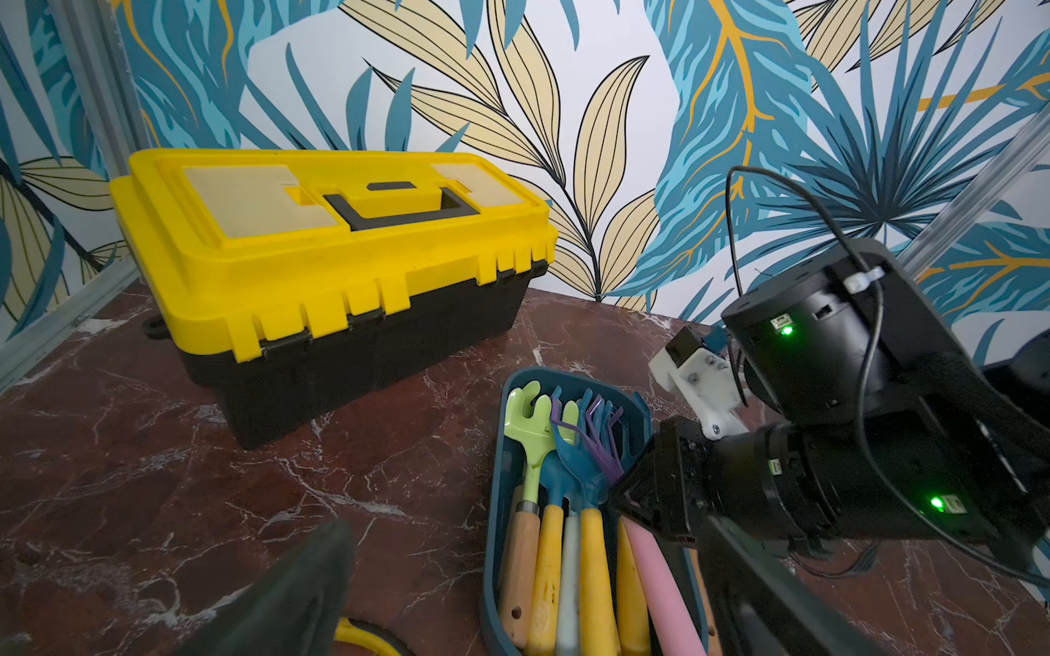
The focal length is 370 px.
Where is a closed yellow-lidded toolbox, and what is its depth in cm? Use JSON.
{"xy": [318, 250], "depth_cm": 24.3}
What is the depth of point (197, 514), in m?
0.270
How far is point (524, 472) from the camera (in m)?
0.340
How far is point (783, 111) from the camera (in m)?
0.522
